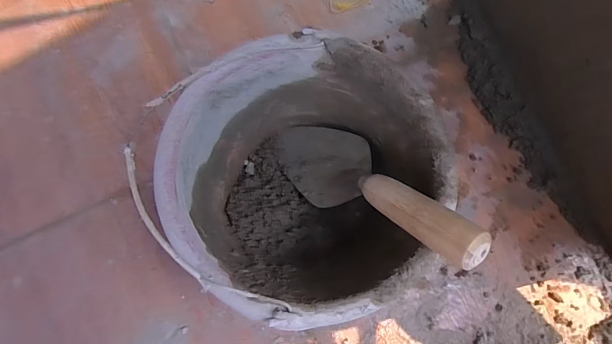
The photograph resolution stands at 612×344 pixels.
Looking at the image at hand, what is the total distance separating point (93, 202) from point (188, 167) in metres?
0.19

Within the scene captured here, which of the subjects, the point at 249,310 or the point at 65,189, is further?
the point at 65,189

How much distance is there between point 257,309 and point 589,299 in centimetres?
42.2

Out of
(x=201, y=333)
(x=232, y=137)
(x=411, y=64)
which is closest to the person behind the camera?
(x=232, y=137)

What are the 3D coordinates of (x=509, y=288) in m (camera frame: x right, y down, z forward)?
(0.252, 0.145, 0.454)

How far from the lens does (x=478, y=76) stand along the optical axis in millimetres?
477

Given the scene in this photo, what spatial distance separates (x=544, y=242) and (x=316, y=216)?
0.29 meters

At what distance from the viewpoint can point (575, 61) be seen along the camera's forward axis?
0.39m

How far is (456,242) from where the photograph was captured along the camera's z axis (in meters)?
0.26

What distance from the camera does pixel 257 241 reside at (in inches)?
15.86

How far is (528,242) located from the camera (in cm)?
46.0

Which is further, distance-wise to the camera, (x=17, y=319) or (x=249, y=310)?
(x=17, y=319)

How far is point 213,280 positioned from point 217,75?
17.5cm

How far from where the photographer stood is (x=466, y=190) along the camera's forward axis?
46.9 centimetres

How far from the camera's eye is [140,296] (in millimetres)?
460

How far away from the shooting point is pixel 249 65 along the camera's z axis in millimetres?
341

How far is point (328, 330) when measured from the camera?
0.45 metres

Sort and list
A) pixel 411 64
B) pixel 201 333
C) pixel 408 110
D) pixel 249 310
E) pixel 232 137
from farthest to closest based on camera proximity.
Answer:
pixel 411 64 → pixel 201 333 → pixel 232 137 → pixel 408 110 → pixel 249 310

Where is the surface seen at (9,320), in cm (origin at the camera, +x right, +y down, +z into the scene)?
(-35.8, 18.0, 45.7)

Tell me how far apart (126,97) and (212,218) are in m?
0.23

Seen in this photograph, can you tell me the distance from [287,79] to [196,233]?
17.2cm

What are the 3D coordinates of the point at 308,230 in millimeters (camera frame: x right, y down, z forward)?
(4, 69, 435)

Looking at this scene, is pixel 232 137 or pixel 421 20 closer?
pixel 232 137
